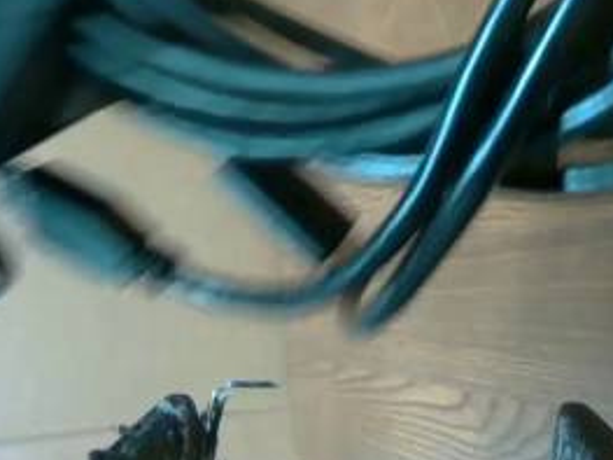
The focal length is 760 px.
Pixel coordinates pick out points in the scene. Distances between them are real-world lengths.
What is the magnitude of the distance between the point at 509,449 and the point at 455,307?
9.5 centimetres

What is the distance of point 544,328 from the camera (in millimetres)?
391

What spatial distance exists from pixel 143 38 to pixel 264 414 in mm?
837

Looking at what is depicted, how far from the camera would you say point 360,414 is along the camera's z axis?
26.97 inches

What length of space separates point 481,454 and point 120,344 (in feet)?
1.69

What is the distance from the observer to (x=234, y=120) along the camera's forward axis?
0.365 feet

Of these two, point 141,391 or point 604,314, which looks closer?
point 604,314

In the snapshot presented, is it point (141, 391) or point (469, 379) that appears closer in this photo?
point (469, 379)

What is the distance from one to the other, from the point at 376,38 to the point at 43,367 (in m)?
0.52

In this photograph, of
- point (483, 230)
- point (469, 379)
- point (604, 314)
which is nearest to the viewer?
point (604, 314)

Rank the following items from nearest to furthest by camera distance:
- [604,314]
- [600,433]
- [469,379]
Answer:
[600,433] → [604,314] → [469,379]

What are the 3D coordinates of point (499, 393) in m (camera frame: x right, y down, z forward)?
(0.114, 0.095, 0.443)

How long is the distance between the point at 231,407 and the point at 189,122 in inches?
32.28

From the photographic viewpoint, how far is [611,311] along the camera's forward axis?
0.34m

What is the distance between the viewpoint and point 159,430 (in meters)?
0.08

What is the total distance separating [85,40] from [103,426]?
2.655 feet

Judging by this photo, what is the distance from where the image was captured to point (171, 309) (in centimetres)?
89.6

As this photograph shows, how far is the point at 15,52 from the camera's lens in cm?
10.2

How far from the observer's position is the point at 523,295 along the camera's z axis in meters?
0.41

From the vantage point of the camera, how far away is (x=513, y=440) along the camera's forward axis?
1.410 feet

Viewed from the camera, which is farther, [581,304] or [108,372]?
[108,372]

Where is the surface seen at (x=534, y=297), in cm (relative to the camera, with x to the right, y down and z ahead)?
(12.3, 3.6, 39.9)

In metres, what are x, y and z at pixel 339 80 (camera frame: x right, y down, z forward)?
(0.005, -0.021, 0.107)
